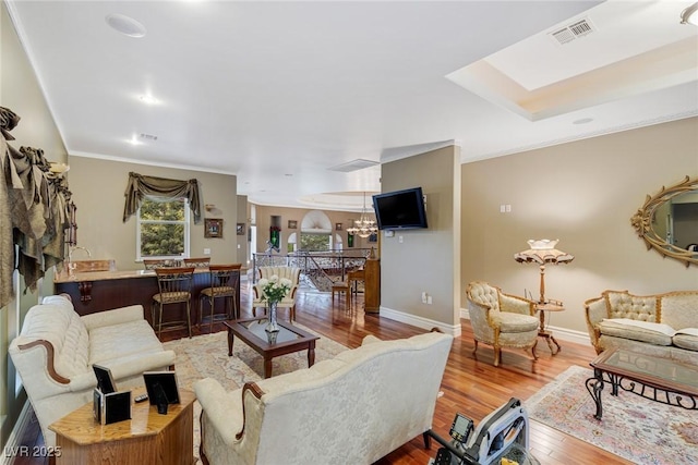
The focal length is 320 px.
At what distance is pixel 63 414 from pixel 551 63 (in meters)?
4.73

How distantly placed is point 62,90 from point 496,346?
5.28m

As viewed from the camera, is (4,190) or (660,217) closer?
(4,190)

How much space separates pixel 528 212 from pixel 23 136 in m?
5.85

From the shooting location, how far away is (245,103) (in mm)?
3379

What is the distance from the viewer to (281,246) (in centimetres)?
1382

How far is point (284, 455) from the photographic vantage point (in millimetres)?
1410

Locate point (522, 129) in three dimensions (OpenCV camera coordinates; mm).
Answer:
(2263, -1348, 4102)

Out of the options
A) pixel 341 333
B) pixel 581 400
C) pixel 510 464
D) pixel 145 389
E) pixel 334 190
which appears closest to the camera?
pixel 510 464

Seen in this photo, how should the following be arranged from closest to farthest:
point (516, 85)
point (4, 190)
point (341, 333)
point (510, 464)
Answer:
1. point (510, 464)
2. point (4, 190)
3. point (516, 85)
4. point (341, 333)

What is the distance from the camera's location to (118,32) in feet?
7.17

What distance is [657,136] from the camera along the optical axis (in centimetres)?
382

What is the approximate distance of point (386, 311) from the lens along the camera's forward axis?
5.74 meters

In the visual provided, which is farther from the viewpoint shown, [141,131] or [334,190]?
[334,190]

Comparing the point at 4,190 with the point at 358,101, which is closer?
the point at 4,190

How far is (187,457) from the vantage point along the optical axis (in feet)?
5.94

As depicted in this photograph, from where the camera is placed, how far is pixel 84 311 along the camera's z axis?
4.18 m

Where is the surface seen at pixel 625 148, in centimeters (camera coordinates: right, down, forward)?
(354, -108, 404)

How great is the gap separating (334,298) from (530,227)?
4.32 meters

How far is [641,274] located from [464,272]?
2.39 m

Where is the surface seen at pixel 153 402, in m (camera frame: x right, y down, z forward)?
(-1.08, 0.94, 1.74)

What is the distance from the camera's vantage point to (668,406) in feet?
9.05

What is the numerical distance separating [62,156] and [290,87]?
4.03 meters
